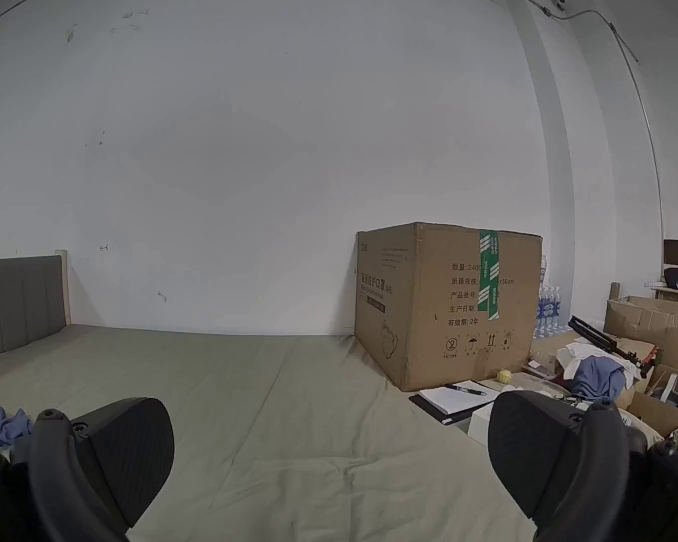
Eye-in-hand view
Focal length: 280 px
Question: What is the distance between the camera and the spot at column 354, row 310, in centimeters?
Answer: 137.3 centimeters

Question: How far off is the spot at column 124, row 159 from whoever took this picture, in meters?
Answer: 1.050 meters

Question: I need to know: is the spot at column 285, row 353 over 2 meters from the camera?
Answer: no

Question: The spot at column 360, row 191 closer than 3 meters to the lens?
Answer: yes

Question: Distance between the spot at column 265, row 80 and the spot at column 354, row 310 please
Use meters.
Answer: 1.242 meters

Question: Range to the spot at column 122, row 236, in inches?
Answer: 42.7 inches

